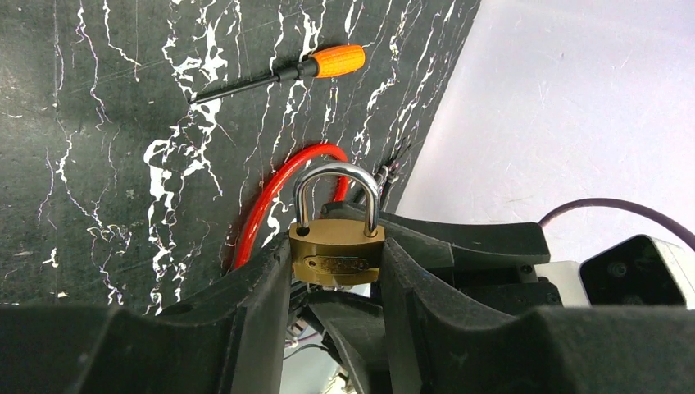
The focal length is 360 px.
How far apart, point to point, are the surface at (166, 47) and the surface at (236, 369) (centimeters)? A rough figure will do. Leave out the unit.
23
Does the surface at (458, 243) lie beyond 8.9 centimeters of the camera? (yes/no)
yes
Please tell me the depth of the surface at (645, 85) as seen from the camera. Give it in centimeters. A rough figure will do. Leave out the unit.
52
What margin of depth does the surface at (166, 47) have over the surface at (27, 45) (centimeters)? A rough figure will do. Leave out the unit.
5
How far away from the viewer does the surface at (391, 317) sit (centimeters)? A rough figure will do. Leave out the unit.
10
